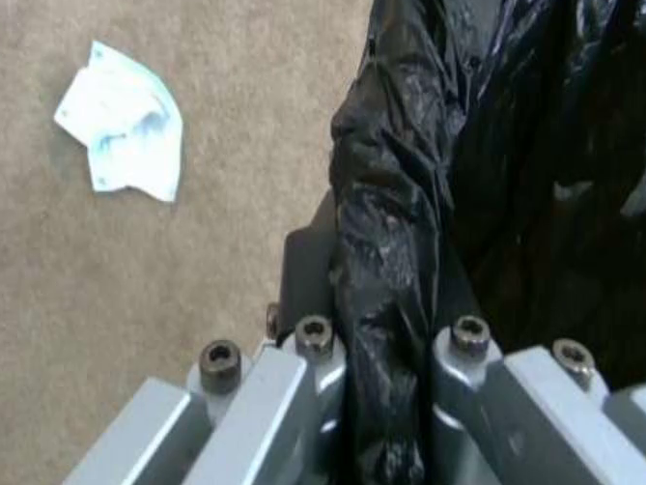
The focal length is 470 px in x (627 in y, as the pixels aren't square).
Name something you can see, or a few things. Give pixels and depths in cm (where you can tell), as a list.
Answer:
- black bag (531, 128)
- crumpled pale blue tissue (124, 123): 46.7 cm

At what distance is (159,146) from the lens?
0.487m

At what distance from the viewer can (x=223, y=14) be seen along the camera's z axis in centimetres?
58.6

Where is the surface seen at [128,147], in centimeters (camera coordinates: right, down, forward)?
(-19.6, -7.2, 46.9)

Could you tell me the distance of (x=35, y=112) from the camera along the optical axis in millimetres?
429

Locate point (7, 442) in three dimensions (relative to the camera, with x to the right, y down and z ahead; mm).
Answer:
(-249, 118, 367)

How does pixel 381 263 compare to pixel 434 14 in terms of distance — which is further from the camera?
pixel 434 14

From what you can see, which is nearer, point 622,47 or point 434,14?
point 434,14

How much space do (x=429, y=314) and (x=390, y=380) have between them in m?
0.014

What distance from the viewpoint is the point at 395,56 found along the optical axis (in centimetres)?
11.7

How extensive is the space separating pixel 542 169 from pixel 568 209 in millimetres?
19

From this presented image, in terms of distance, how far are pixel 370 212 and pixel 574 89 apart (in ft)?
0.386

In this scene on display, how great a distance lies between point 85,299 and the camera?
42.4 centimetres

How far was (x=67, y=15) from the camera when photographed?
46.3 centimetres

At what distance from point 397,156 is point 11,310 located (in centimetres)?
39.7

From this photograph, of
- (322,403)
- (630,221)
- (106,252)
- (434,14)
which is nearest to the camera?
(322,403)

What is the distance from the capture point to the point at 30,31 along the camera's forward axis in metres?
0.440

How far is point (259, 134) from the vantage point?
587 millimetres
